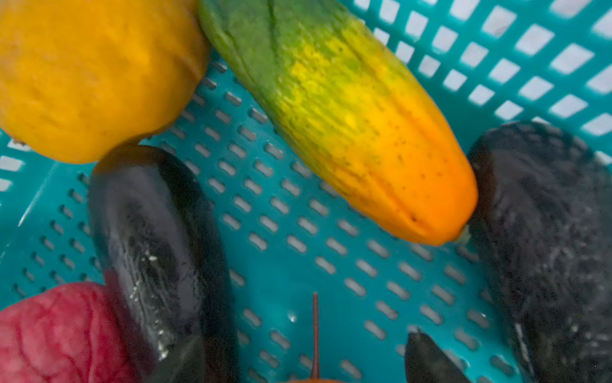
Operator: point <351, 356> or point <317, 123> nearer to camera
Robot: point <317, 123>
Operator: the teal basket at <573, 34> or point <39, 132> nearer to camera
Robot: the teal basket at <573, 34>
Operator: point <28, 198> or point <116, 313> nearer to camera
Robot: point <116, 313>
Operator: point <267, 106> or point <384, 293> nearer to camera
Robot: point <267, 106>
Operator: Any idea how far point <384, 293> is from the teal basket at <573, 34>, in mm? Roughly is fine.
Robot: roughly 99 millimetres
